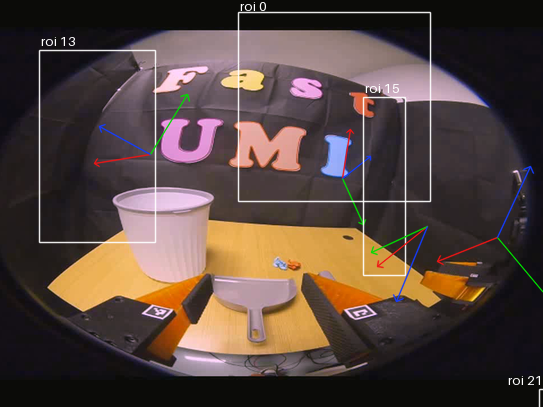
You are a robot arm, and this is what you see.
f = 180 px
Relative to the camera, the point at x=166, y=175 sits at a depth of 609 mm.
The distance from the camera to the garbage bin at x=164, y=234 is 222 mm.
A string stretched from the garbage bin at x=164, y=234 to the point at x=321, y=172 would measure 618 mm.
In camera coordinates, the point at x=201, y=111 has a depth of 566 mm.
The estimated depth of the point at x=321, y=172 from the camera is 688 mm.
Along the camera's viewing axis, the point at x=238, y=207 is 682 mm out.
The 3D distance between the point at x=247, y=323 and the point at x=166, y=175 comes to 640 mm.
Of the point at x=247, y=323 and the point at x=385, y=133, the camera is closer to the point at x=247, y=323.
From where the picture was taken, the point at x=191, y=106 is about 554 mm away.
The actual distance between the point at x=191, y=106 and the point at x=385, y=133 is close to 872 mm.
